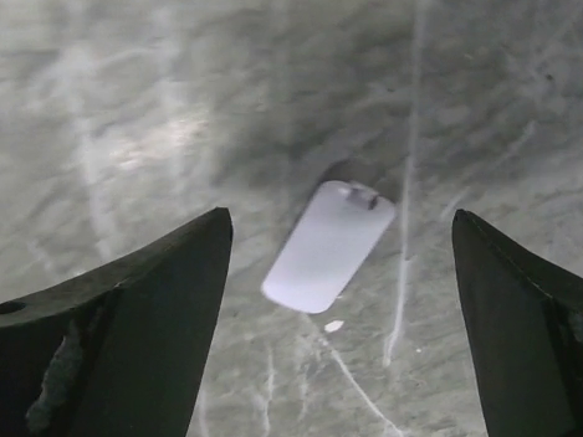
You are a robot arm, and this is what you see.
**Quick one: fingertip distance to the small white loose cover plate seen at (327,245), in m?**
0.023 m

